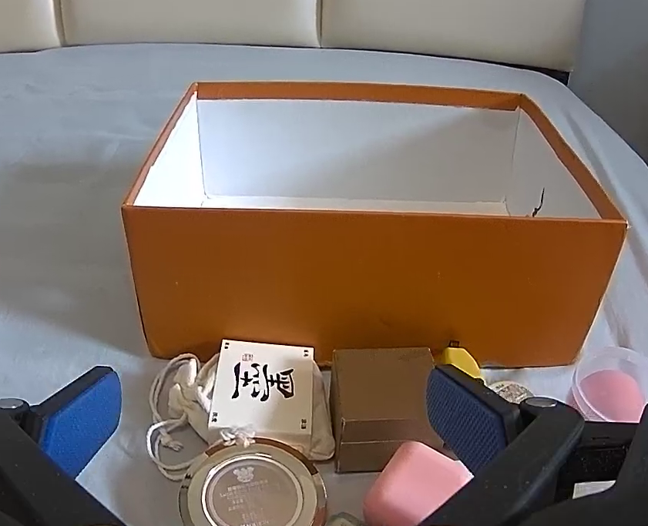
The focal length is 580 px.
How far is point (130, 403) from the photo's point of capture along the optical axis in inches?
12.80

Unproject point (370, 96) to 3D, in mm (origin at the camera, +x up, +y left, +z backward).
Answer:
(137, -40, -463)

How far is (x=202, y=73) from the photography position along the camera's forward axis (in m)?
0.79

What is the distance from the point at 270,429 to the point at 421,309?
10.8 centimetres

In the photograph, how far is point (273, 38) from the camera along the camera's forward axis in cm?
89.8

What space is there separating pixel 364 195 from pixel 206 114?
0.16 m

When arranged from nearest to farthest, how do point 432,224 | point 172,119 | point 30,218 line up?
point 432,224 < point 172,119 < point 30,218

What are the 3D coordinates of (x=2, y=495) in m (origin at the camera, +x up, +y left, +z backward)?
(-0.036, 0.047, -0.072)

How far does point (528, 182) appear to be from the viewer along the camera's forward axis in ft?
1.50

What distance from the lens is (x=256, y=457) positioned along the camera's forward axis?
280 mm

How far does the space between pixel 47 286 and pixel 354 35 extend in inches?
26.72

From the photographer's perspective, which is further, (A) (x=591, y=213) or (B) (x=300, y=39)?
(B) (x=300, y=39)

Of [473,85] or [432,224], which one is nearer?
[432,224]

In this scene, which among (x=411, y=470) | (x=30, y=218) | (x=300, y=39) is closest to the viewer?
(x=411, y=470)

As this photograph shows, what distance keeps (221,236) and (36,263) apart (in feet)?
0.71

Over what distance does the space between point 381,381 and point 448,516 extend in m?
0.23

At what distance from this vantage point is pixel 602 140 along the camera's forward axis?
2.228 feet

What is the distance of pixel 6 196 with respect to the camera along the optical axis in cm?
50.6

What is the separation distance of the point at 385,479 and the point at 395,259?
0.12 m

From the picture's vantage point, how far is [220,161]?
49.6 cm

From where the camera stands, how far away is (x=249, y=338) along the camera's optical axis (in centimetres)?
34.3

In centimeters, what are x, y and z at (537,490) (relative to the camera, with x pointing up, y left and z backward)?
(-3.3, -3.2, -7.6)

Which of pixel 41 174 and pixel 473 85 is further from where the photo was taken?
pixel 473 85
